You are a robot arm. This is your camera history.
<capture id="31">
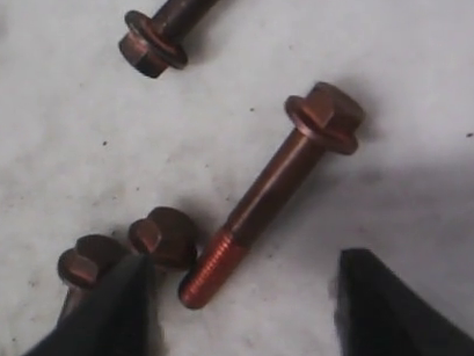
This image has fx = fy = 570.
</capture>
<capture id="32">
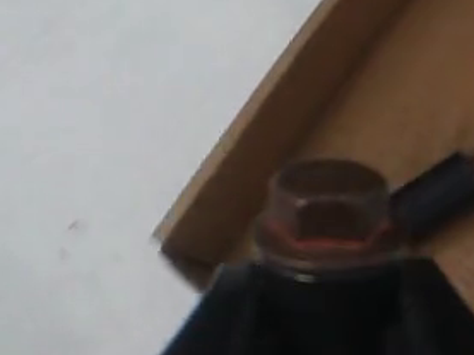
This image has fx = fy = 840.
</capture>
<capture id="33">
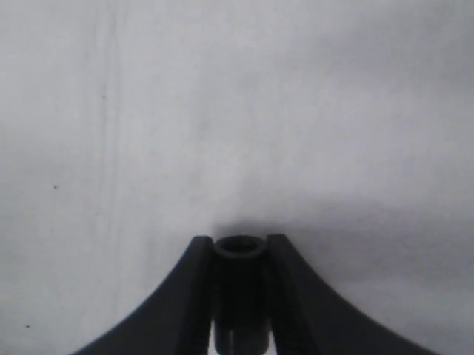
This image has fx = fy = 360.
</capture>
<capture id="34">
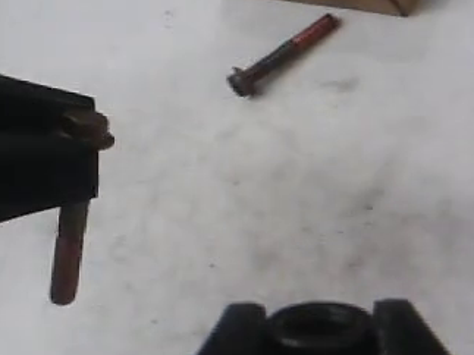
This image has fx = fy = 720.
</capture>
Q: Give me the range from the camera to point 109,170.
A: It's 47.6 centimeters away.
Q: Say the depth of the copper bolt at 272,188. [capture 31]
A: Approximately 14.1 centimeters.
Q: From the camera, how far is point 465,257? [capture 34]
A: Estimated at 31.6 centimeters.
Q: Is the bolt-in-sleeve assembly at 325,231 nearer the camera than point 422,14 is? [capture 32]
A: yes
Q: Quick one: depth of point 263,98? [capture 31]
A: Close to 15.1 centimeters.
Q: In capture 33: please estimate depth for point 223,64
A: Around 12.4 centimeters.
